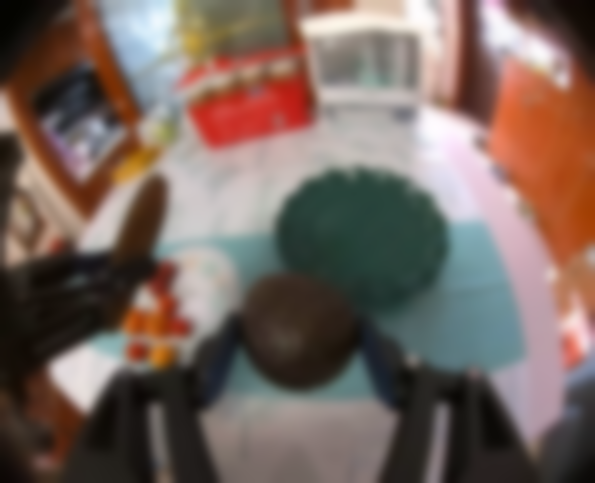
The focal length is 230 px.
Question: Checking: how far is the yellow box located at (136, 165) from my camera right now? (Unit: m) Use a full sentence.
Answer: The yellow box located at (136, 165) lies at roughly 0.57 m from the camera.

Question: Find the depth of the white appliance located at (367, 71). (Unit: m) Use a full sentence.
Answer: The white appliance located at (367, 71) has a depth from the camera of 0.36 m.

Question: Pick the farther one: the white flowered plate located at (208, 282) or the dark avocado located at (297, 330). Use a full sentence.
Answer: Comparing how far the white flowered plate located at (208, 282) and the dark avocado located at (297, 330) are from the camera, the farther is the white flowered plate.

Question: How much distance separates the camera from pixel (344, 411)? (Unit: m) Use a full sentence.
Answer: In this image, the depth of pixel (344, 411) is roughly 0.19 m.

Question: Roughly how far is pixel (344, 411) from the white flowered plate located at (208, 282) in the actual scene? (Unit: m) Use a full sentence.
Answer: Pixel (344, 411) and the white flowered plate located at (208, 282) are 0.25 m apart.

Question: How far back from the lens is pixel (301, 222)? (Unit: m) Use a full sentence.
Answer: Pixel (301, 222) appears at a camera distance of 0.32 m.

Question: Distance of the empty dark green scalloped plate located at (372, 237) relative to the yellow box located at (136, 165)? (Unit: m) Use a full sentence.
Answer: A straight line from the yellow box located at (136, 165) to the empty dark green scalloped plate located at (372, 237) would be 0.74 m long.

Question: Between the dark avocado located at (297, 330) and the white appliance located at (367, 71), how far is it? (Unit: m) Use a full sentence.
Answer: The white appliance located at (367, 71) and the dark avocado located at (297, 330) are 0.54 m apart.

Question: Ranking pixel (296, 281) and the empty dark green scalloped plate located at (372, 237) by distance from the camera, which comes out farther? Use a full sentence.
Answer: In this photo, of pixel (296, 281) and the empty dark green scalloped plate located at (372, 237), the more distant one is the empty dark green scalloped plate located at (372, 237).

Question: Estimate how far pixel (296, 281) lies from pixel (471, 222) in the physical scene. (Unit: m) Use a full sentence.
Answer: Pixel (296, 281) lies at a distance from pixel (471, 222) of about 0.34 m.

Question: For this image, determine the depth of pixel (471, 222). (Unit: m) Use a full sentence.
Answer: Pixel (471, 222) has a depth from the camera of 0.29 m.

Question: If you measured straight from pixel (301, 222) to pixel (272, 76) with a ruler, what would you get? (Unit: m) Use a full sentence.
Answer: As the crow flies, pixel (301, 222) to pixel (272, 76) is 0.37 m.

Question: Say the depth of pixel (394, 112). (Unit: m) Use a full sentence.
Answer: The depth of pixel (394, 112) is 0.44 m.

